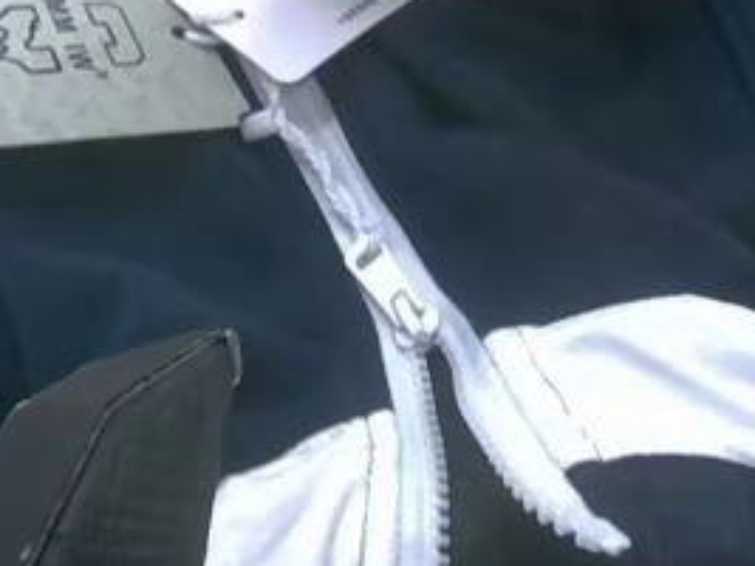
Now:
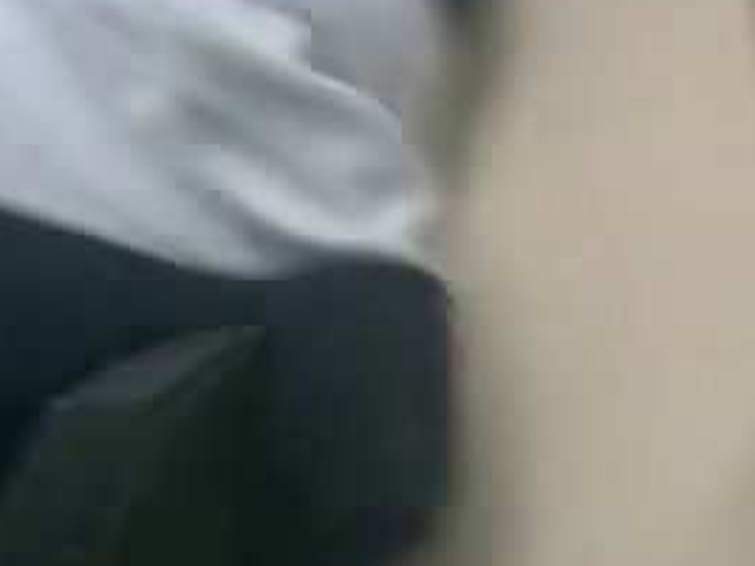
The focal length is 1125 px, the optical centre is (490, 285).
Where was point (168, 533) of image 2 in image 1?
on the gripper
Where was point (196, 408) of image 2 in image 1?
on the gripper
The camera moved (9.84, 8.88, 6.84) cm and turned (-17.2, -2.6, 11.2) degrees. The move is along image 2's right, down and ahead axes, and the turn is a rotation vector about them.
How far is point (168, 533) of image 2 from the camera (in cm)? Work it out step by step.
In image 1: it moves with the camera, so can't triangulate
Depth by eye ≈ 7.5 cm
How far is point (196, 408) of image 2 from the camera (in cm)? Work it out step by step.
In image 1: it moves with the camera, so can't triangulate
Depth by eye ≈ 8.2 cm
